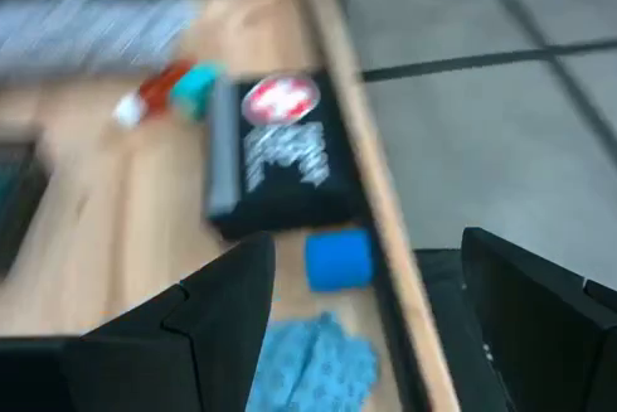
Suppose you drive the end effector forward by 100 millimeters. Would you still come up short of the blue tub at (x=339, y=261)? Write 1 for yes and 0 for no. 1
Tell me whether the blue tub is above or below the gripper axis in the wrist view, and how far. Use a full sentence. The up/down offset of the blue tub from the tool axis, in the gripper's own frame, is 125 millimeters down.
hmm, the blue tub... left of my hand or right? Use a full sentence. Relative to my fingers, the blue tub is on my left.
